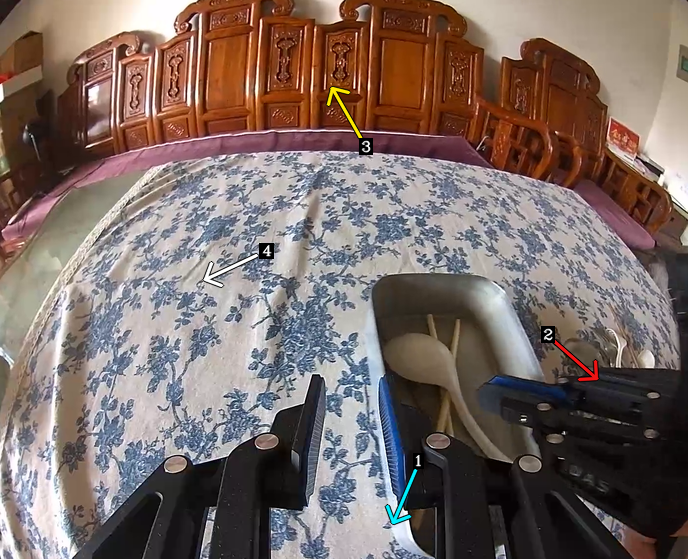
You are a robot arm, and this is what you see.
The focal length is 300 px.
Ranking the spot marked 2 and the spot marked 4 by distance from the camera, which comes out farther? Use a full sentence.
Out of the spot marked 2 and the spot marked 4, the one further from the camera is the spot marked 4.
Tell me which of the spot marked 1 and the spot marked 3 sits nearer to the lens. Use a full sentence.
From the camera's viewpoint, the closer of the spot marked 1 and the spot marked 3 is the spot marked 1.
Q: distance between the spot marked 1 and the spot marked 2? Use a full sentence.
The spot marked 2 lies at a distance from the spot marked 1 of about 6.1 inches.
